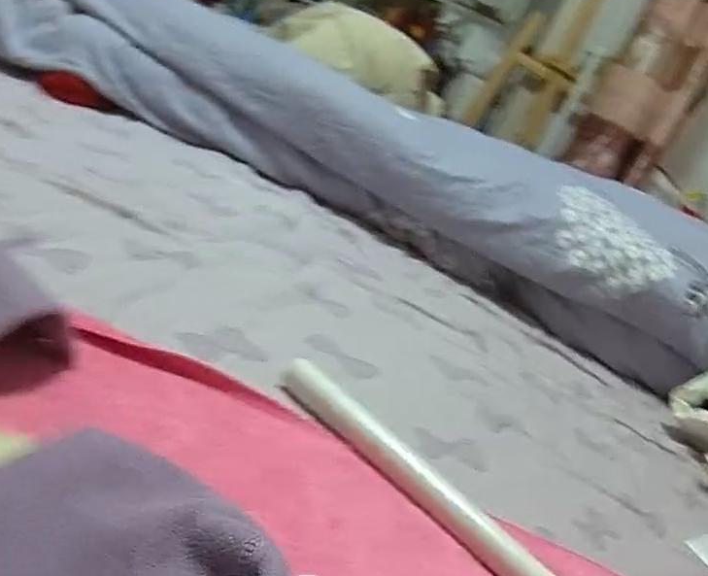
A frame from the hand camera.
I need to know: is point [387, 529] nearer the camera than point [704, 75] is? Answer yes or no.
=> yes
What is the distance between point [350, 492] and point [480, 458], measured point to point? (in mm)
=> 157 millimetres
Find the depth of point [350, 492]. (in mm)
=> 332 millimetres
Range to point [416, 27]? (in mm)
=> 2303 millimetres
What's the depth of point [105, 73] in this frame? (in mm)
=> 795 millimetres
